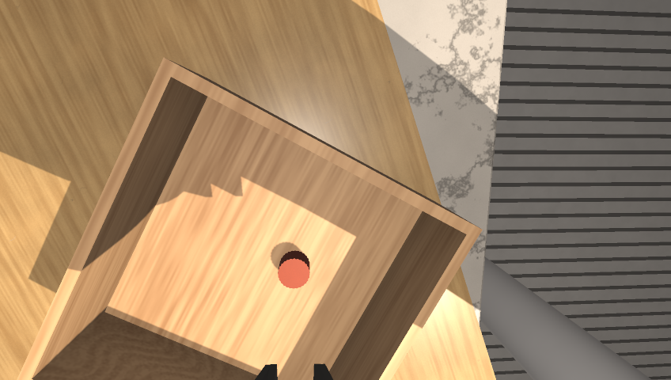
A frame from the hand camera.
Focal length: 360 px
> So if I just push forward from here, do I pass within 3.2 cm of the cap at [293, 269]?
yes
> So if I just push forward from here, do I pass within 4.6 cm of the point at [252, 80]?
no
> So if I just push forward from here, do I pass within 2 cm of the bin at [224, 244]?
no
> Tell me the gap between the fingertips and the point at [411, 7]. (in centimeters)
roughly 22.1 cm
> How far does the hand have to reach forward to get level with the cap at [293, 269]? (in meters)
roughly 0.102 m
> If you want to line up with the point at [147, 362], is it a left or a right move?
left
